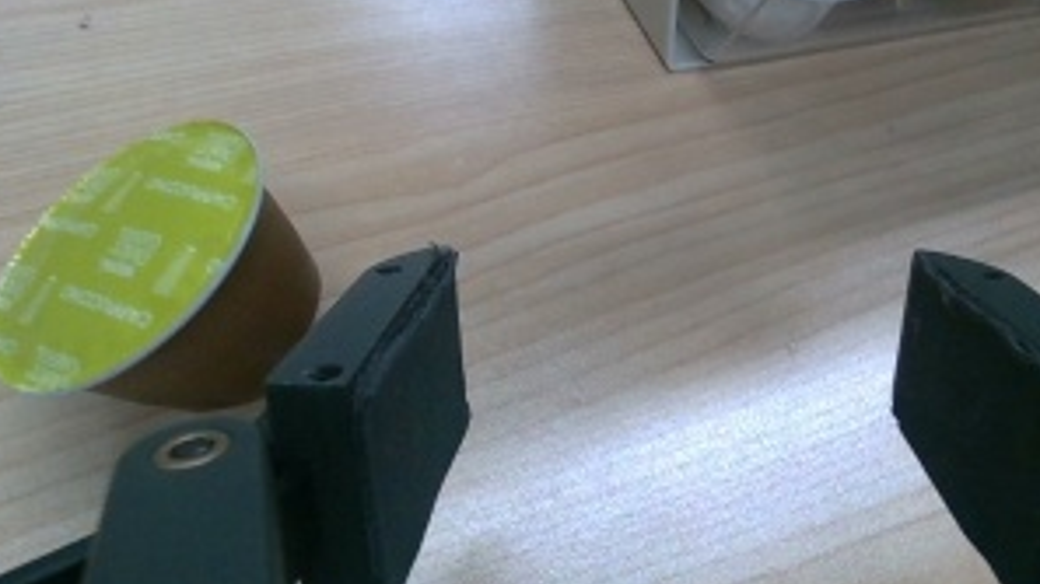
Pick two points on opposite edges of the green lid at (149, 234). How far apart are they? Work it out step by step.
True size: about 5.2 cm
Edge pixels: (3, 381), (246, 138)
Apparent size = sqrt((246 - 3)^2 + (381 - 138)^2) = 344 px
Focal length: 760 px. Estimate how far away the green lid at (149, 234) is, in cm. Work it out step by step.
Distance from the camera = focal length * true size / apparent size = 760 * 5.2 / 344 = 11.5 cm
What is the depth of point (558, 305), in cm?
16.8
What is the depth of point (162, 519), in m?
0.062
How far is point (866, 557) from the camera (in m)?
0.144
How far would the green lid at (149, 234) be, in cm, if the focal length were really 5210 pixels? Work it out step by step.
Distance from the camera = focal length * true size / apparent size = 5210 * 5.2 / 344 = 78.8 cm
